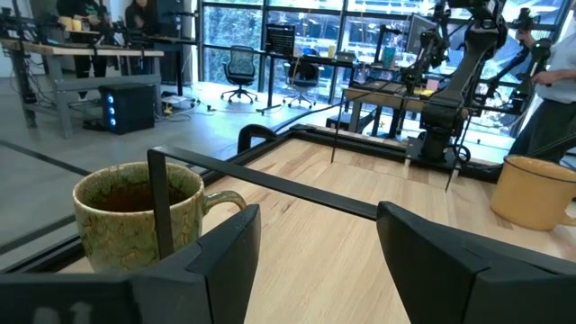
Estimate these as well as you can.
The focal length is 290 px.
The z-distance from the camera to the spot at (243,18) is 466.0 cm.
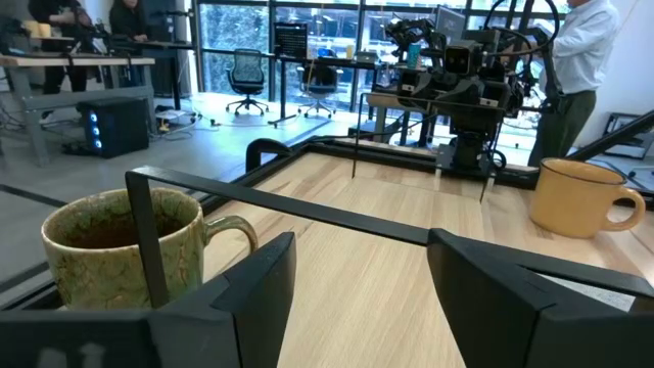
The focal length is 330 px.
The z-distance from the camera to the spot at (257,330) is 6.8 cm.
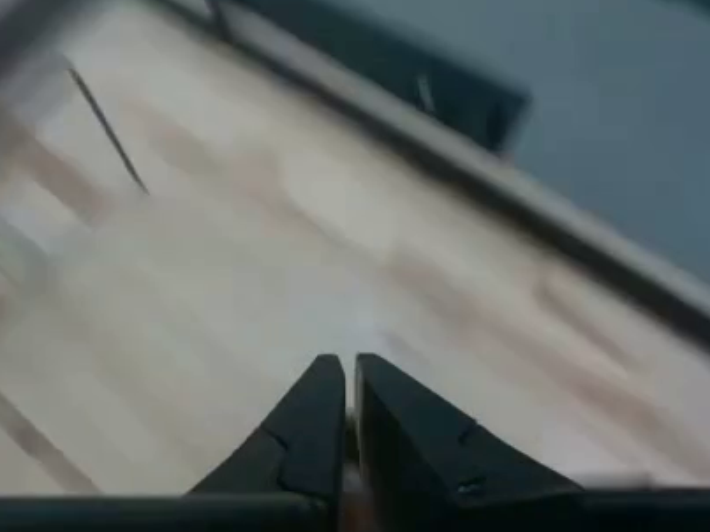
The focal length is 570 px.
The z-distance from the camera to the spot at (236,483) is 6.0 cm.
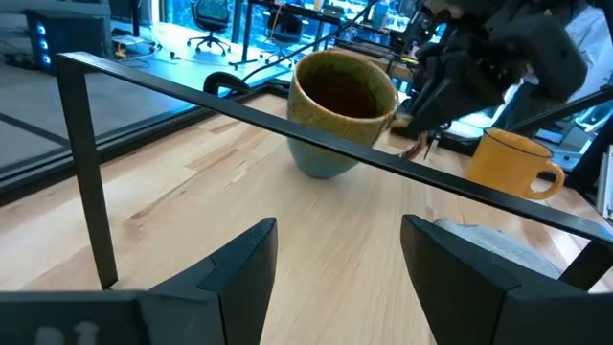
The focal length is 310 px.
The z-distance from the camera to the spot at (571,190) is 66.0 cm.
